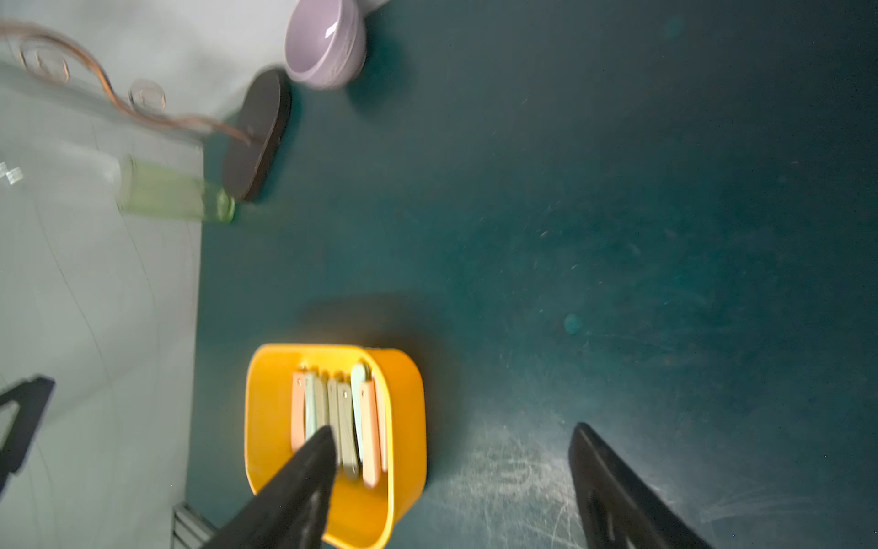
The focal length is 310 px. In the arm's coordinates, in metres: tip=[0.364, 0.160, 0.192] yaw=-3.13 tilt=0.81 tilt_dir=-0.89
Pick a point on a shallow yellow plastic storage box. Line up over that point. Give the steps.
Shallow yellow plastic storage box: pixel (367, 511)
Spot straight below the gripper: (566, 371)
Error right in the image: about -0.188 m
Error up in the image: about -0.139 m
Image right, in the arm's axes = (cos(yaw), sin(yaw)) = (cos(-3.13), sin(-3.13)) = (-1.000, -0.012)
Image up, in the arm's axes = (-sin(yaw), cos(yaw)) = (0.012, -1.000)
Move = error right * image right + error up * image up = -0.188 * (-1.000, -0.012) + (-0.139) * (0.012, -1.000) = (0.186, 0.141) m
New position = tip + move = (0.364, 0.160) + (0.186, 0.141) = (0.550, 0.301) m
Distance to move = sqrt(0.186^2 + 0.141^2) = 0.233 m
Lined up to begin with (within 0.02 m)? 0.233 >= 0.02, so no
